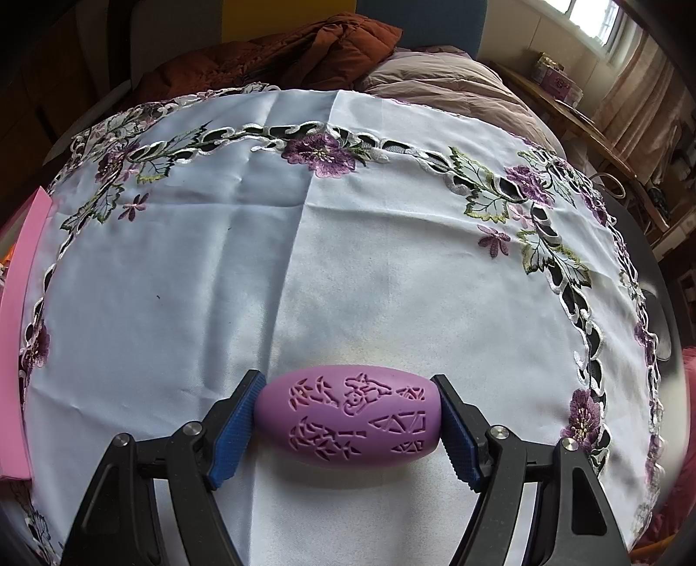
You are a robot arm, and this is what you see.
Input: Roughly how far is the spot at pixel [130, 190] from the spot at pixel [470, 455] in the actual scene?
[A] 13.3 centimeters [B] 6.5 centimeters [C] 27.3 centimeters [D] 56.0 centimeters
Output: [C] 27.3 centimeters
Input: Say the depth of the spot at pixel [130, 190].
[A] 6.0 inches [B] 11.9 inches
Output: [A] 6.0 inches
